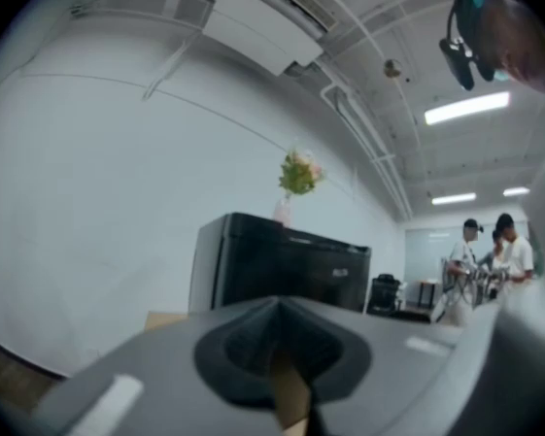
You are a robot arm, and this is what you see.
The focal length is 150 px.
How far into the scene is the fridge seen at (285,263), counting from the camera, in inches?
7.4
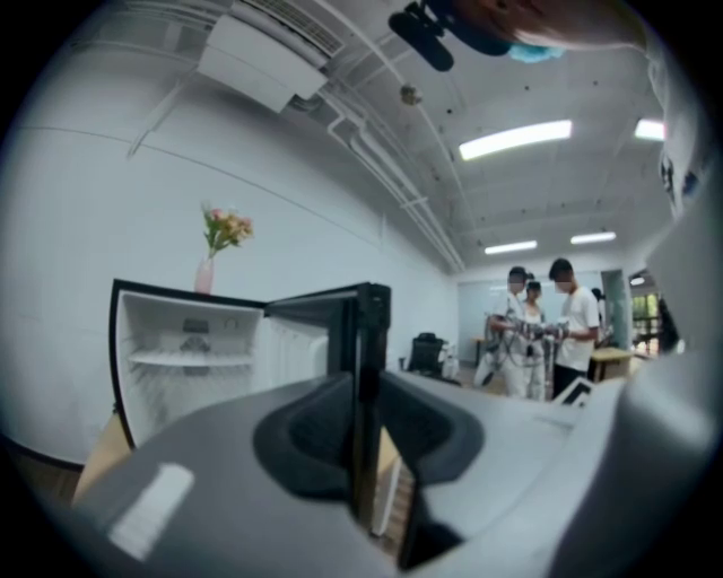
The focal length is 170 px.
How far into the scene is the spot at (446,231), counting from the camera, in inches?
135.3
